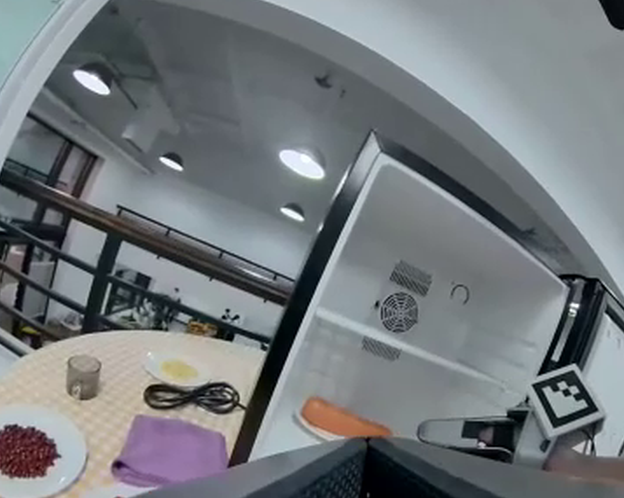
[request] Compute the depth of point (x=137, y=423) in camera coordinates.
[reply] The camera is 28.5 centimeters from point (x=137, y=423).
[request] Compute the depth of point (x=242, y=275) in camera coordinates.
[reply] The camera is 104.1 centimeters from point (x=242, y=275).
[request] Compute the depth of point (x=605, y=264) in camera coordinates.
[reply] The camera is 126.4 centimeters from point (x=605, y=264).
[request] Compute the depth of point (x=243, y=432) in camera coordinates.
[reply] The camera is 24.6 centimeters from point (x=243, y=432).
